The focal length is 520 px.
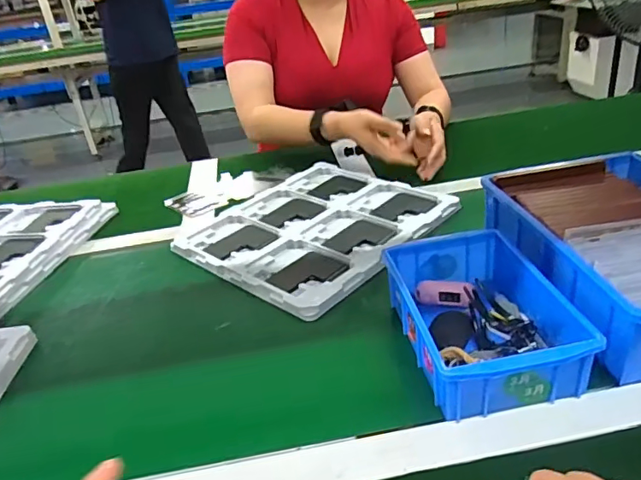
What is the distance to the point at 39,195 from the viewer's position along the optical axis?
93.2 centimetres

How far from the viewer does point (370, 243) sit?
2.208 feet

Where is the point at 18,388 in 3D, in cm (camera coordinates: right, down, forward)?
(-29.9, 14.7, 51.5)

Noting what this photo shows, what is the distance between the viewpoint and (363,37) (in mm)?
1003

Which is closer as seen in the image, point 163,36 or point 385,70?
point 385,70

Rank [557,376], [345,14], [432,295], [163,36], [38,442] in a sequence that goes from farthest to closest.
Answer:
[163,36], [345,14], [432,295], [38,442], [557,376]

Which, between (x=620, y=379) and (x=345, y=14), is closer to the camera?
(x=620, y=379)

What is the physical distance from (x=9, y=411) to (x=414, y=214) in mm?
522

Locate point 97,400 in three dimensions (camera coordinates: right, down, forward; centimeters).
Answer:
(-21.8, 15.8, 51.0)

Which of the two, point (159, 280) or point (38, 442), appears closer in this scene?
point (38, 442)

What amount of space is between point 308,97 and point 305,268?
18.89 inches

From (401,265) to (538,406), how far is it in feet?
0.63

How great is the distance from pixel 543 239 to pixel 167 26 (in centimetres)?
217.4

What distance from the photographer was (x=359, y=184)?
2.682ft

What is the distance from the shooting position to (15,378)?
52.4 cm

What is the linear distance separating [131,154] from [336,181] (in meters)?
2.02

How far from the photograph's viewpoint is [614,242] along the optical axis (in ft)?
1.59

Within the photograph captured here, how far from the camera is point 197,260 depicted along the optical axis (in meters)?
0.68

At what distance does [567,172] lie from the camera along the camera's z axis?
66.8 centimetres

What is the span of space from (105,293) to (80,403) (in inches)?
6.85

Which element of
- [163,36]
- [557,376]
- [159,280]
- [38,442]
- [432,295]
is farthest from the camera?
[163,36]

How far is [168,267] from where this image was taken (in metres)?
0.68

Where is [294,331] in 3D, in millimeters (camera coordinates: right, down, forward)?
(-28, 98, 555)
